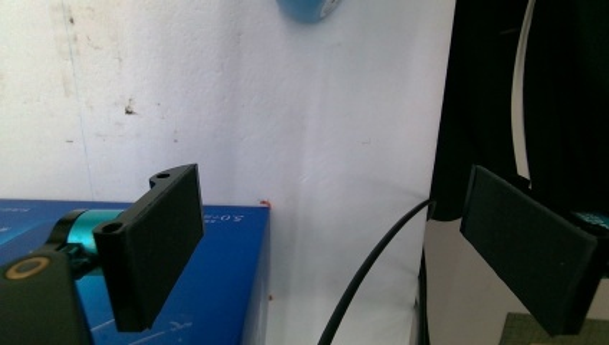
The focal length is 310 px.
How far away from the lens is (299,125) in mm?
259

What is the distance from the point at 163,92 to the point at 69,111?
0.078 m

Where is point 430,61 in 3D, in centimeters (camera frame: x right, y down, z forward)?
(10.1, -9.0, 25.0)

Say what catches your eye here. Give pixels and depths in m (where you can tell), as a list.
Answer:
- bottle (308, 7)
- blue box (216, 281): 0.169 m

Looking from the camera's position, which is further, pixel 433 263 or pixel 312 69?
pixel 433 263

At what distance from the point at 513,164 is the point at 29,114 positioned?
1.589 feet

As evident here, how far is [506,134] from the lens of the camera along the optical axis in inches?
13.98

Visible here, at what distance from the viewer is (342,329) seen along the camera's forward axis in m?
0.309

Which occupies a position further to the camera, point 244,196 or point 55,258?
point 244,196

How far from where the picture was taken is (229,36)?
24.1 cm

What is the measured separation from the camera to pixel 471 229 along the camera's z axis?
10.2 cm

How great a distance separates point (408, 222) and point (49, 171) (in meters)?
0.316

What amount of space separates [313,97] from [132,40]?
0.147 m

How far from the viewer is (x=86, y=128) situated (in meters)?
0.255

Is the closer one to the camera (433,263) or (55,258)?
(55,258)

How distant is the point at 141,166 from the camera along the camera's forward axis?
0.264 metres

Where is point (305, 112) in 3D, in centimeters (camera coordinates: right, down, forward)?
(0.0, -4.9, 25.7)

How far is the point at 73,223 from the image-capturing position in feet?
0.249
